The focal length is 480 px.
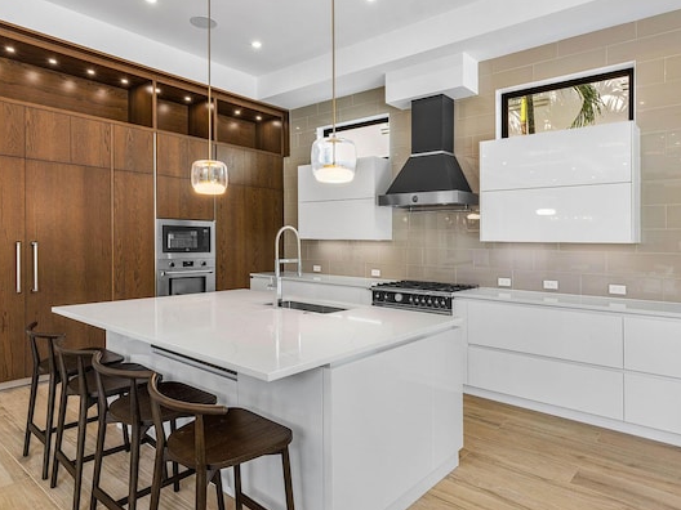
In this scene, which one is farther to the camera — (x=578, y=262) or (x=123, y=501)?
(x=578, y=262)

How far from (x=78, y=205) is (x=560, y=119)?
417 centimetres

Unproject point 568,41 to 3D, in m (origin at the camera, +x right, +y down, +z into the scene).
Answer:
(1.80, -1.68, 3.84)

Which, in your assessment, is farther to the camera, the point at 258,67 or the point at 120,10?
the point at 258,67

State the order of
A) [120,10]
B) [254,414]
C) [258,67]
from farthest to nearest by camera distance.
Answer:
[258,67] > [120,10] > [254,414]

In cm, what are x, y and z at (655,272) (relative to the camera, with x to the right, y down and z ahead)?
(225, 12, 347)

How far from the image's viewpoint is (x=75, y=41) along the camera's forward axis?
4.11m

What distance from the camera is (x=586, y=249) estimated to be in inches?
148

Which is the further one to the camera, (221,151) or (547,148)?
(221,151)

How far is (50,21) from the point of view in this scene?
3962 mm

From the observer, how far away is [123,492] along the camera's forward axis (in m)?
2.37

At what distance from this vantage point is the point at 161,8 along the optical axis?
3.97m

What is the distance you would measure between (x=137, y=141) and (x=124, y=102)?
2.09 feet

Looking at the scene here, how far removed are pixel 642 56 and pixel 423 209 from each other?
2088 mm

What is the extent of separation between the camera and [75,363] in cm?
266

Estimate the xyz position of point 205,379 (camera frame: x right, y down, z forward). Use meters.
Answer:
(-0.69, 0.63, 2.44)

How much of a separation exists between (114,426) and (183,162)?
9.17 feet

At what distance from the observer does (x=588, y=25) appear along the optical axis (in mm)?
3630

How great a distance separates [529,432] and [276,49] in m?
4.07

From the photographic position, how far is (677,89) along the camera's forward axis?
11.0 feet

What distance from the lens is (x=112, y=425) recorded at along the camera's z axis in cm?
320

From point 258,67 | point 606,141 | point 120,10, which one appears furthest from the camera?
point 258,67

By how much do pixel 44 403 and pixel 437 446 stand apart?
2.94 metres
